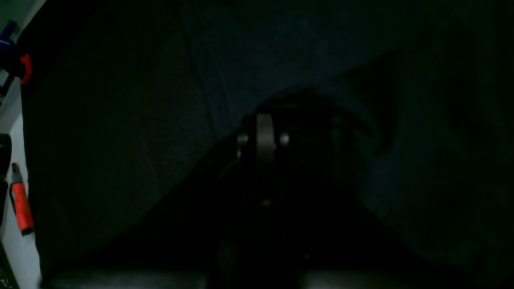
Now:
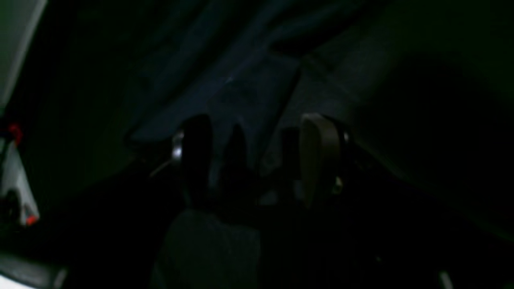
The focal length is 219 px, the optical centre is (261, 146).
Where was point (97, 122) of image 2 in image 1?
[148, 96]
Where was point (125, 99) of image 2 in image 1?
[203, 78]
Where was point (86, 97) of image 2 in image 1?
[141, 53]
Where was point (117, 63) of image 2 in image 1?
[204, 17]
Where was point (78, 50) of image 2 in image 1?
out of view
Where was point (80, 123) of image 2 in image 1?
[123, 88]
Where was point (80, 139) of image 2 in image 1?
[117, 110]
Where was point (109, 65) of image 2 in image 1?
[190, 17]
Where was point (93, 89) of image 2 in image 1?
[154, 46]
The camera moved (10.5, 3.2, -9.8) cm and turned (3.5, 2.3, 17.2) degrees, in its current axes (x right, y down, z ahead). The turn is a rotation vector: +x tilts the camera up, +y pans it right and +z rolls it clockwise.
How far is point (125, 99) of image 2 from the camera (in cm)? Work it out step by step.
Same point in image 1: (203, 78)
Lens distortion: small
Corrected for the turn = (203, 78) rotated by (-3.5, -2.3, -17.2) degrees = (179, 113)
Parallax in x = 179 - 125 = 54 px
Pixels from centre = 179 - 261 = -82 px
Depth = (focal length * move right - pixels from centre * move ahead) / parallax = (219 * 10.5 - (-82) * (-9.8)) / 54 = (2299.5 - 803.6) / 54 = 1495.9 / 54 = 27.7 cm
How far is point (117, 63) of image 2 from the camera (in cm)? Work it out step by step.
Same point in image 1: (204, 17)
Lens distortion: small
Corrected for the turn = (204, 17) rotated by (-3.5, -2.3, -17.2) degrees = (163, 56)
Parallax in x = 163 - 117 = 46 px
Pixels from centre = 163 - 261 = -98 px
Depth = (focal length * move right - pixels from centre * move ahead) / parallax = (219 * 10.5 - (-98) * (-9.8)) / 46 = (2299.5 - 960.4) / 46 = 1339.1 / 46 = 29.1 cm
